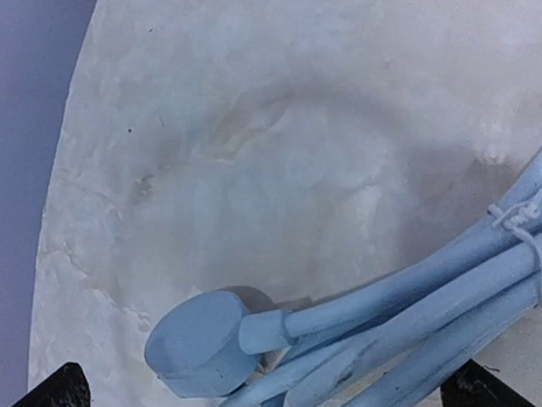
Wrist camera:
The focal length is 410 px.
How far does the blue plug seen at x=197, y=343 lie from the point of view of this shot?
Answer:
About 126 mm.
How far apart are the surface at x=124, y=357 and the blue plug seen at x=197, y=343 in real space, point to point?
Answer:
~71 mm
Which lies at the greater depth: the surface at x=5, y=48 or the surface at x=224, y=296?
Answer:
The more distant is the surface at x=5, y=48.
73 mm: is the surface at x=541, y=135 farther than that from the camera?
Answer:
yes
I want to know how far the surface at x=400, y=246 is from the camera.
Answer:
The depth is 123 mm.
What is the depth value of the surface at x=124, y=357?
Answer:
It's roughly 174 mm from the lens.
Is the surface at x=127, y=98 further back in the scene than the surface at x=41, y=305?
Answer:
no
